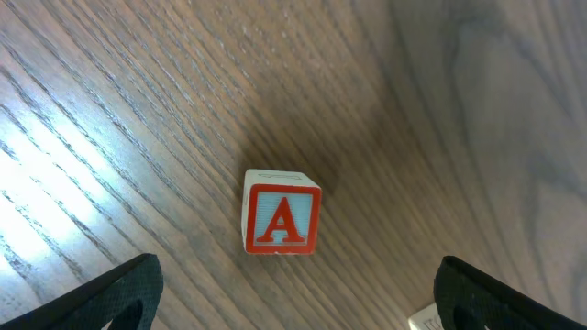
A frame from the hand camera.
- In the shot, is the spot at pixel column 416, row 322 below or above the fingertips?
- Below
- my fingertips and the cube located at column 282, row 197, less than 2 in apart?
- Yes
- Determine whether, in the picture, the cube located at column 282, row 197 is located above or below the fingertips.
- Above
